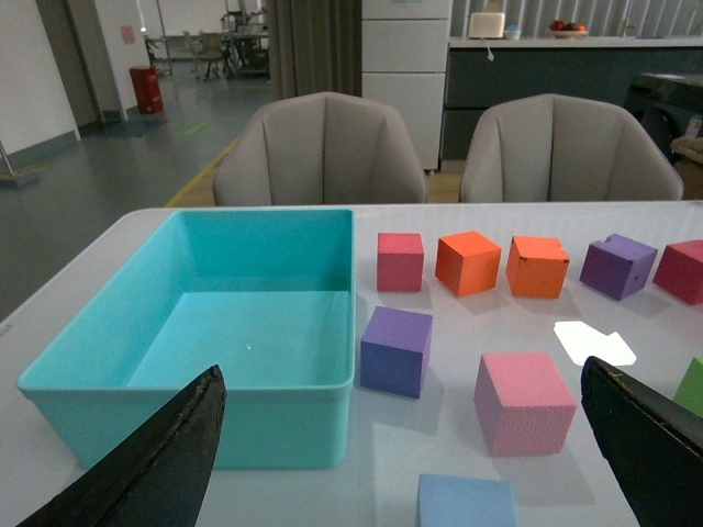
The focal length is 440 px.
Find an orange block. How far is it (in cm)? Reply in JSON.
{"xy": [467, 257], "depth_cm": 54.0}
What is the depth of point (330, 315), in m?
0.540
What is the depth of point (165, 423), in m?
0.079
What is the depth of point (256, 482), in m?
0.348
